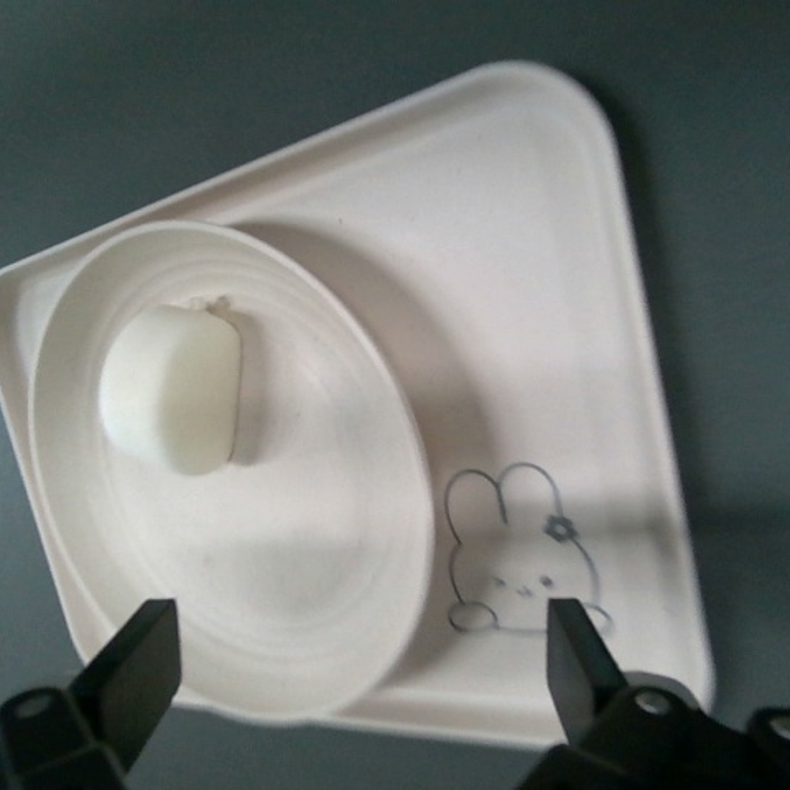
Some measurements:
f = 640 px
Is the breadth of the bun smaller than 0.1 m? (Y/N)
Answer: Y
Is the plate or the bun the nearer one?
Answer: the bun
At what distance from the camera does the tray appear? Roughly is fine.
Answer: 0.21 m
